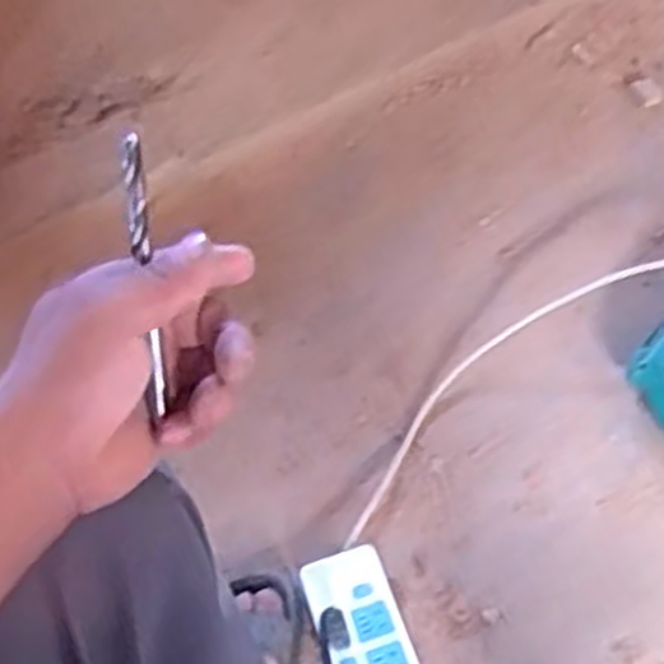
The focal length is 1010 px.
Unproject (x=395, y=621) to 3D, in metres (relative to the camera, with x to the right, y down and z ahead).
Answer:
(0.058, 0.263, 0.900)

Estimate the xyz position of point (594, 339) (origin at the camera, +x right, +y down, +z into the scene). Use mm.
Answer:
(279, 8, 1058)

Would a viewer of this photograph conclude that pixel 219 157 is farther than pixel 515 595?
Yes

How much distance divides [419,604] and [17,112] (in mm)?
808

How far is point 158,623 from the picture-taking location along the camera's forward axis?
450mm

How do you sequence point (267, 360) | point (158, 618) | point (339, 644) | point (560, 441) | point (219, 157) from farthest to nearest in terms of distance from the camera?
point (219, 157) > point (267, 360) > point (560, 441) > point (339, 644) > point (158, 618)

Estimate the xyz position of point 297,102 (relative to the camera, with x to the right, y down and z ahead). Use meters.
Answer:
(-0.043, -0.290, 1.309)

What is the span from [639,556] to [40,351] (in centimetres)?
70.3

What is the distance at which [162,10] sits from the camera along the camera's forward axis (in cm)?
140.9

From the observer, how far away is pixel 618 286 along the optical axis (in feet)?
3.504

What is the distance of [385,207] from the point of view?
1226 millimetres

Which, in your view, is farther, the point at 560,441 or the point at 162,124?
the point at 162,124

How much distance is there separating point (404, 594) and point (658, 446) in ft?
0.993

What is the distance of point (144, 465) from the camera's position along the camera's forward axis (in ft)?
1.515

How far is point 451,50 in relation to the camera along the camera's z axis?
4.410 ft

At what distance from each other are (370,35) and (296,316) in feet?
1.432

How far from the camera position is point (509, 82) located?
1317 mm

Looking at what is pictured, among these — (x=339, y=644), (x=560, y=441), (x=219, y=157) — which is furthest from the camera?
(x=219, y=157)

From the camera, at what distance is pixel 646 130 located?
1.262 metres

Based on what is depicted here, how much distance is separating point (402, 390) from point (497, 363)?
0.346ft

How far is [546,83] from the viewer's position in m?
1.315

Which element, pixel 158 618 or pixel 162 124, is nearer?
pixel 158 618

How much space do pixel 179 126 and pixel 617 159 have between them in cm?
55.0
